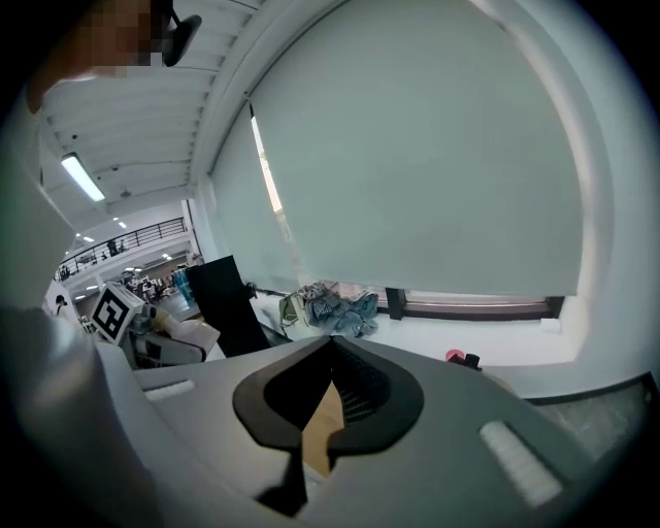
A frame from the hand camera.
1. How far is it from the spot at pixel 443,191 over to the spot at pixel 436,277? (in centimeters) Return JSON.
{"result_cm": 38.8}
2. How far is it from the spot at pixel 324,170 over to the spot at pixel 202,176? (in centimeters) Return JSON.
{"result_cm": 277.1}
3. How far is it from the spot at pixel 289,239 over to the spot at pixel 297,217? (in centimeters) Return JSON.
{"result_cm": 26.0}
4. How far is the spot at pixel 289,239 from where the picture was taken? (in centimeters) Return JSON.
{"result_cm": 131.2}
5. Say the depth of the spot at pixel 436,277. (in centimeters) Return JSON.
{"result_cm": 64.9}
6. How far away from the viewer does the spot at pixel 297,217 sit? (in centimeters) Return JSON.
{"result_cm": 112.9}
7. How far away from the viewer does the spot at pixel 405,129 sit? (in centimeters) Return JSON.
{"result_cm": 52.4}
